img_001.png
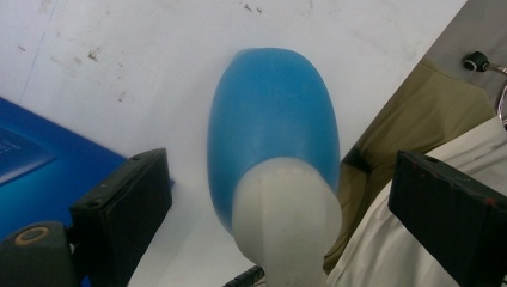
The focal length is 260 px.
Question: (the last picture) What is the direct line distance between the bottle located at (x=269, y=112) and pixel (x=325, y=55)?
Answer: My estimate is 17.2 cm.

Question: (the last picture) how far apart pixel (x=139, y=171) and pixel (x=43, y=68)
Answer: Somewhere around 22.5 cm.

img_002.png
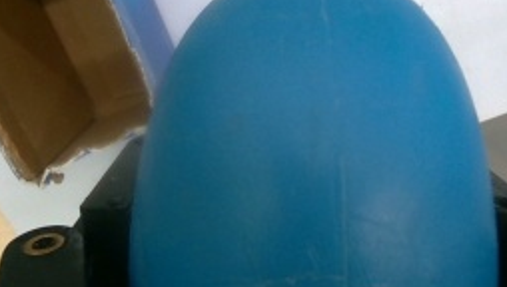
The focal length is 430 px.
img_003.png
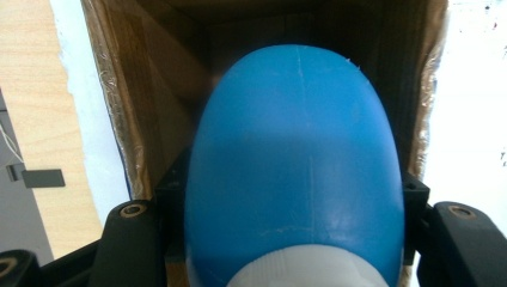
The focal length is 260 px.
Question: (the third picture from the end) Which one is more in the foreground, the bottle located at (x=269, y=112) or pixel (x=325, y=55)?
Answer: The bottle located at (x=269, y=112) is closest.

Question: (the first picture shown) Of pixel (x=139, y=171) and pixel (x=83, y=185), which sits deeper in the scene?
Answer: Pixel (x=83, y=185).

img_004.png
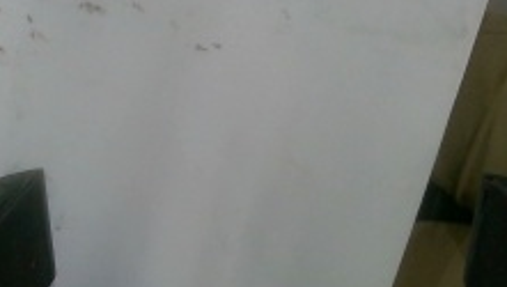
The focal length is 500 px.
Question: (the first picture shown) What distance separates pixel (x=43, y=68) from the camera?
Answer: Maybe 22.9 cm.

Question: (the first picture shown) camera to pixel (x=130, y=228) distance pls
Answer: Estimated at 7.3 cm.

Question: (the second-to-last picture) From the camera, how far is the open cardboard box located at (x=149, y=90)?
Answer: Depth: 10.0 cm.

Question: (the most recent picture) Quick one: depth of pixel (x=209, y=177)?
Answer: That's 30.8 cm.

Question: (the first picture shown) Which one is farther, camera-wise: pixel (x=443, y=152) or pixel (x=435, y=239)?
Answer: Pixel (x=443, y=152) lies farther out.

